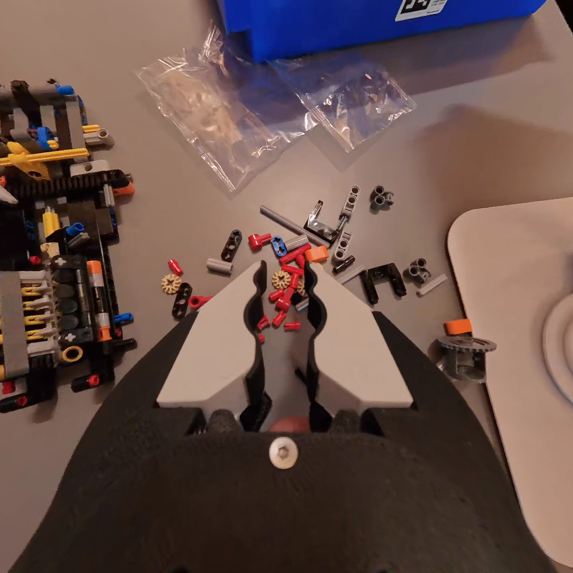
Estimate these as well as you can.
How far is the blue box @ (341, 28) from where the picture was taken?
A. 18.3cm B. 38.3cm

A.

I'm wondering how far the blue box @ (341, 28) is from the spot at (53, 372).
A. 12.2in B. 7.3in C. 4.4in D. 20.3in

A.

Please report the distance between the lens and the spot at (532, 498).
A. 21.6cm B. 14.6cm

B.

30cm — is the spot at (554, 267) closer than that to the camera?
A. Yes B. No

A.

